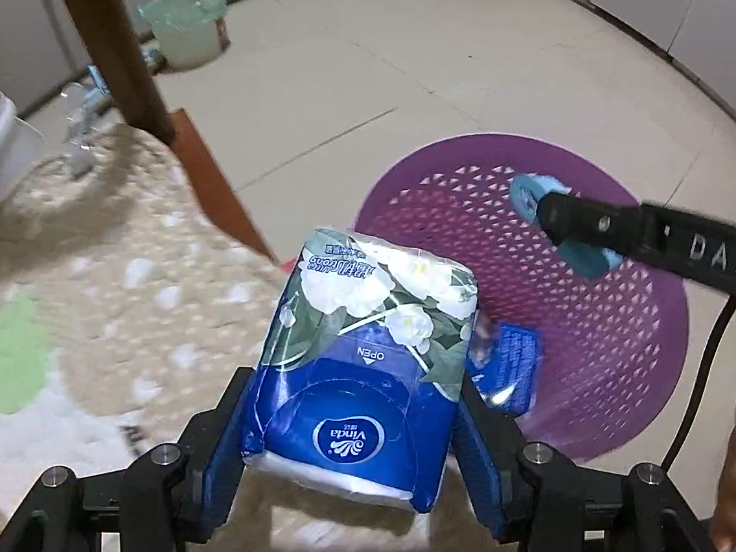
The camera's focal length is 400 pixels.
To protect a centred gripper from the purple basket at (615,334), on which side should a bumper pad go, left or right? right
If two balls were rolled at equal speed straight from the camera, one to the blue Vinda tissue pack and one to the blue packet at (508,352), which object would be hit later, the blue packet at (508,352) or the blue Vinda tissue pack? the blue packet
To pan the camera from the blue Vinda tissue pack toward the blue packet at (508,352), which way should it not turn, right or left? left
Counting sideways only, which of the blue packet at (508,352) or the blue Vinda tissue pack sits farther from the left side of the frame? the blue packet
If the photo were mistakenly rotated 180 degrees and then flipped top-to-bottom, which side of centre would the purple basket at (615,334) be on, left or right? left
